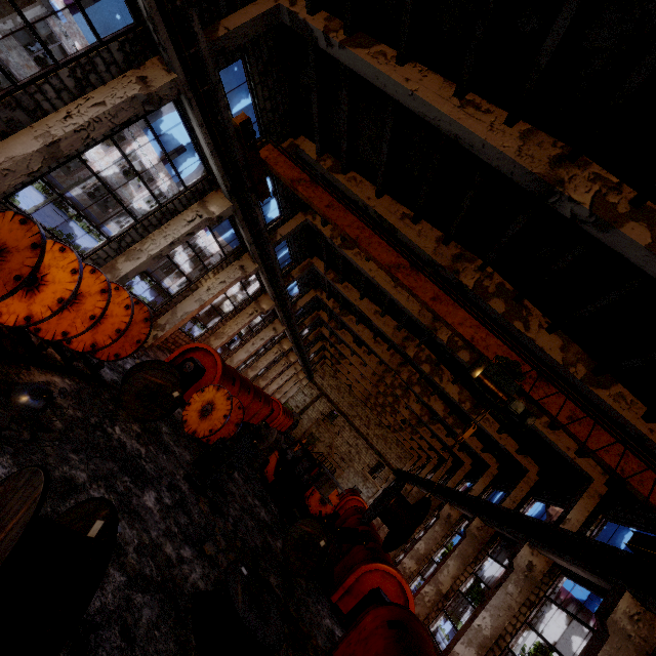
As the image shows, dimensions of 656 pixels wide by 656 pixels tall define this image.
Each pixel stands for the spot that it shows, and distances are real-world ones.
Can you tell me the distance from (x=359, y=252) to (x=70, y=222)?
75.0ft

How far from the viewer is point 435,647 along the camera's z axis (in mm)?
13133

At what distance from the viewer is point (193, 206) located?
12219 mm

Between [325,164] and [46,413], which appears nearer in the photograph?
[46,413]

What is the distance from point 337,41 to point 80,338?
9804 mm

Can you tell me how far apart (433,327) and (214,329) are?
41.3 feet

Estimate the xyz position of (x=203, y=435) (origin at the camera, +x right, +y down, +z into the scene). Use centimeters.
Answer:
(-423, 364, 1113)

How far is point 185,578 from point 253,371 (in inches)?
897

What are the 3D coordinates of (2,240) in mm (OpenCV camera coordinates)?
(-5798, -1561, 5844)

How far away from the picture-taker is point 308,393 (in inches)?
1801

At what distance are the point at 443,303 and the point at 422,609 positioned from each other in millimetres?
14938

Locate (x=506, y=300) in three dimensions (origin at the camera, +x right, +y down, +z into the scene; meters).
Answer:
(5.80, -0.88, 10.63)

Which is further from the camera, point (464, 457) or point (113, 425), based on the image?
point (464, 457)

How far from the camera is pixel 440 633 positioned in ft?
67.3

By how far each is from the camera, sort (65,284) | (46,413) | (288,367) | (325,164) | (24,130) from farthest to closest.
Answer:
(288,367), (325,164), (24,130), (65,284), (46,413)

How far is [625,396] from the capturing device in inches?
375

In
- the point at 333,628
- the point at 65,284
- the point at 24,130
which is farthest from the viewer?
the point at 333,628

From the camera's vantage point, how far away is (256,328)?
24.2 meters

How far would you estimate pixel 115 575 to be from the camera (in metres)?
4.73

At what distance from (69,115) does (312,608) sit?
14332mm

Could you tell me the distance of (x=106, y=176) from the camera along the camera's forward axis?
92.6 feet

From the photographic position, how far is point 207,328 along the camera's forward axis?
19.2 m

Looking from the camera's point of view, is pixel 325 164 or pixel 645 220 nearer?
pixel 645 220
